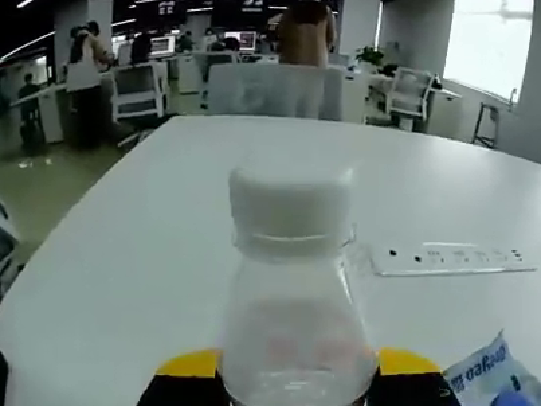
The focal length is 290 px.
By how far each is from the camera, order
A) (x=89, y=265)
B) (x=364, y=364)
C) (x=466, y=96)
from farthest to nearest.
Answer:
(x=466, y=96) → (x=89, y=265) → (x=364, y=364)

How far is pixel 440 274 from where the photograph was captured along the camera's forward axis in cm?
28.2

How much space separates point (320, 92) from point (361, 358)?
35.36 inches

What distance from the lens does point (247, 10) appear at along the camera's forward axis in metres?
2.573

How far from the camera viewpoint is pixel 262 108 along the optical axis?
0.875 m

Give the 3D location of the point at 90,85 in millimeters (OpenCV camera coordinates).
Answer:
(-1779, -1170, 2198)

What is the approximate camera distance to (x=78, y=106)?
238.8 cm

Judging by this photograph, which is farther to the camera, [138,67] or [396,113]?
[396,113]

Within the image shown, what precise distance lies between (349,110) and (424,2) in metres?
3.216

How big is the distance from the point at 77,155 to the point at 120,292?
3.125 metres

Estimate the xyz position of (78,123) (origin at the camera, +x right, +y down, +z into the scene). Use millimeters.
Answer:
(-2120, -907, 2508)

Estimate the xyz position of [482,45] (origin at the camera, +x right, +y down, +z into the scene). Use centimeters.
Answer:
(256.7, -208.5, 240.5)

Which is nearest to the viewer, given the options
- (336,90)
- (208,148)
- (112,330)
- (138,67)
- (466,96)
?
(112,330)

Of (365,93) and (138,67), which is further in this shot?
(365,93)

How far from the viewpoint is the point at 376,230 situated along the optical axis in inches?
13.92

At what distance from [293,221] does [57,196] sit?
252.3cm

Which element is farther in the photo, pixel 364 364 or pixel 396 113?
pixel 396 113

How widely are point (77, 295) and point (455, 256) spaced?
0.460m

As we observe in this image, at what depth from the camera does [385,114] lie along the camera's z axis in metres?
2.850

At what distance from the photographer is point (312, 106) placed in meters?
0.876

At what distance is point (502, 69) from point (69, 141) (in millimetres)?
5109

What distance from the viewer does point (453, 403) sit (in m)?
0.053

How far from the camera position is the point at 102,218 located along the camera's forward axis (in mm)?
363
